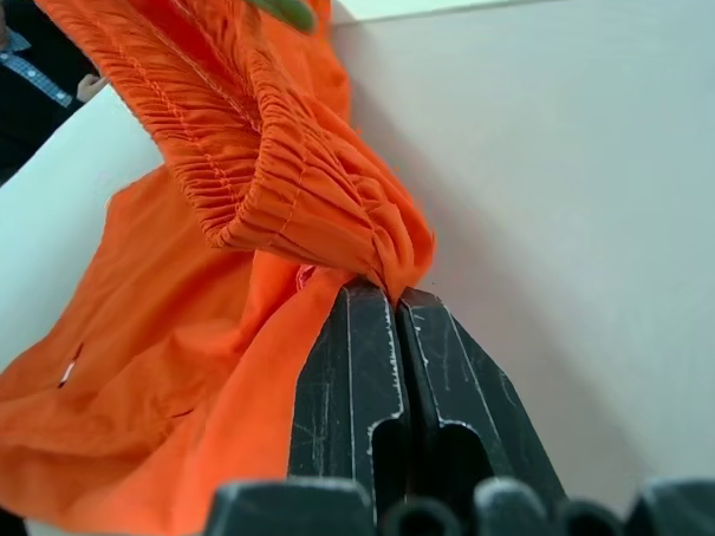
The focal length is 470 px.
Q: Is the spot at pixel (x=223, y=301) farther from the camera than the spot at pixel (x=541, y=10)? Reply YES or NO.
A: NO
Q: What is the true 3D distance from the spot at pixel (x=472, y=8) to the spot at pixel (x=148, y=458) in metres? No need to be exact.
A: 0.33 metres
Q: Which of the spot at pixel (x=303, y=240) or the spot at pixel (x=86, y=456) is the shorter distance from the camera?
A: the spot at pixel (x=303, y=240)
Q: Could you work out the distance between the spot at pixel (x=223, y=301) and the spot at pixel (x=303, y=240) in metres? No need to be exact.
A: 0.16 metres
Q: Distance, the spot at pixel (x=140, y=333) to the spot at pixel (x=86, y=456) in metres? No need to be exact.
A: 0.06 metres
